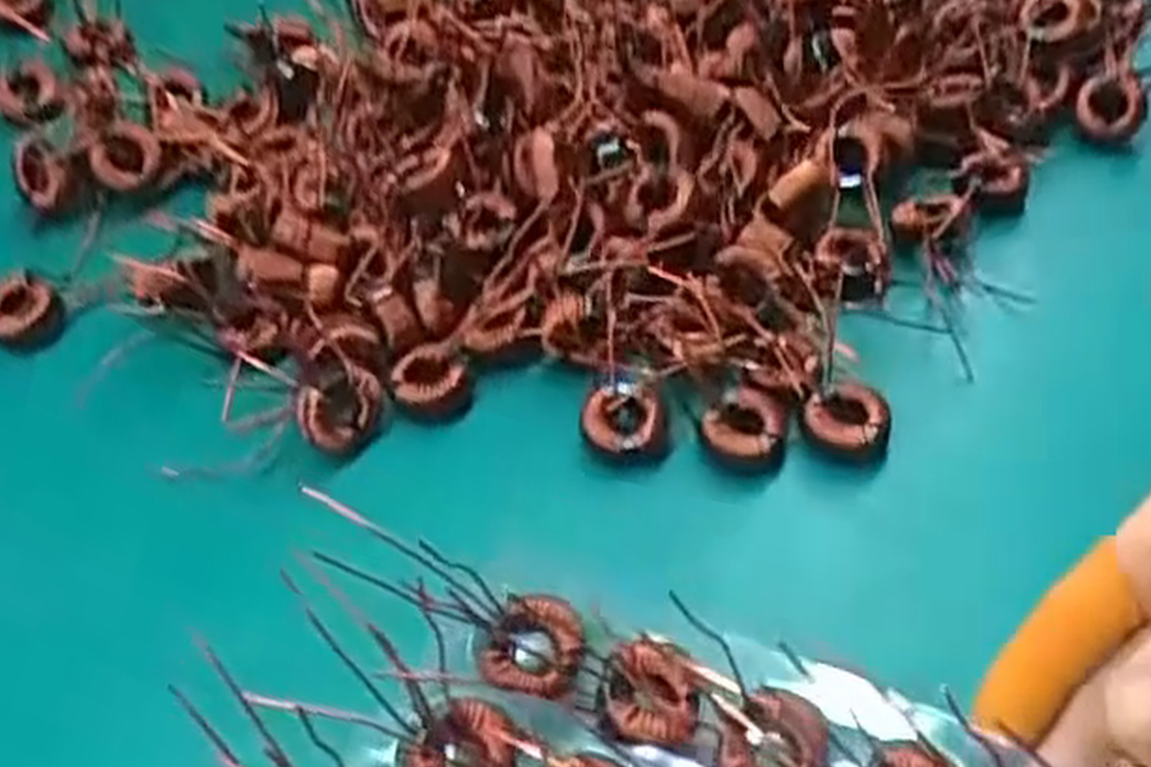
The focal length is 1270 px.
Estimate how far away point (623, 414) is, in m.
0.39
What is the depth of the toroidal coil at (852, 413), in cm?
39.1
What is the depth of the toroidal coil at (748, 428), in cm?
38.9
